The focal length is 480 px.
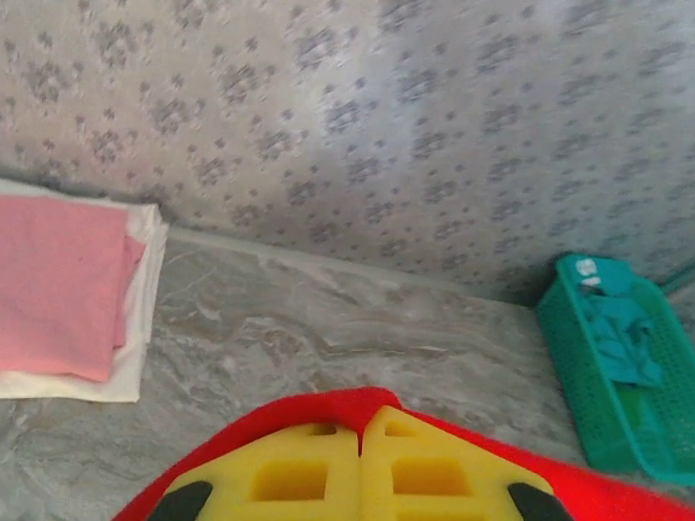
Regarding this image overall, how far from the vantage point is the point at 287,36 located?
445mm

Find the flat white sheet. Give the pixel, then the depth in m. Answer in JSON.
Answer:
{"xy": [141, 316], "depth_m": 0.522}

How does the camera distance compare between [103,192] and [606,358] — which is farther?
[606,358]

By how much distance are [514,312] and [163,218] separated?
0.585 metres

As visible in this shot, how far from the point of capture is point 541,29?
46.1cm

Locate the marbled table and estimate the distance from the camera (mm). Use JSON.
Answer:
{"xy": [322, 328], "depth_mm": 633}

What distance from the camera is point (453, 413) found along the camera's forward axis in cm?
64.4

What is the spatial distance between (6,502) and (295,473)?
1.516 ft

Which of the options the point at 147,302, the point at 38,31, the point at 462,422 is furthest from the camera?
the point at 462,422

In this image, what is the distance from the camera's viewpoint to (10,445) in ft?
1.378

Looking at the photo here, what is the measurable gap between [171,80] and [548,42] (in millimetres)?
381

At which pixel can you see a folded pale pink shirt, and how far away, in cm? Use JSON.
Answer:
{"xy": [33, 280], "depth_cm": 47.5}

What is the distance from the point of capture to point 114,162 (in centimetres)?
54.6

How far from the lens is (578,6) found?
445mm

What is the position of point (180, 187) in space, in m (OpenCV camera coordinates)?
(-0.208, -0.091, 0.589)

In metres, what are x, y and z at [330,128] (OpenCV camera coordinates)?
(-0.020, -0.150, 0.536)

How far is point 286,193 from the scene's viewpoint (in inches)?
24.16

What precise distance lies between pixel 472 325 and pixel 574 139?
31.9cm

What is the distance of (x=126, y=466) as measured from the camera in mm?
449

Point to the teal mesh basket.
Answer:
(588, 382)

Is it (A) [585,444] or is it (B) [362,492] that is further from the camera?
(A) [585,444]
